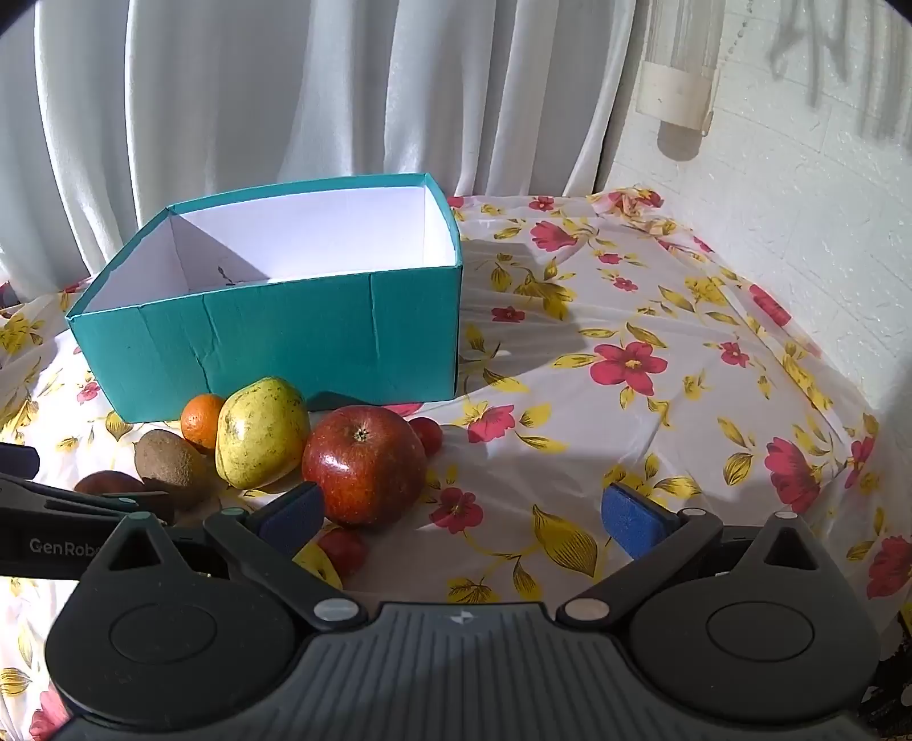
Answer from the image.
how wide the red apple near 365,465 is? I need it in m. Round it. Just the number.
0.07
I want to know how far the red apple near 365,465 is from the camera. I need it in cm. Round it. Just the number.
21
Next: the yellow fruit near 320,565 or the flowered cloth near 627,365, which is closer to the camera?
yellow fruit
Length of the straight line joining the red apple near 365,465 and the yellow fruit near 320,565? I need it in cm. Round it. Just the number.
6
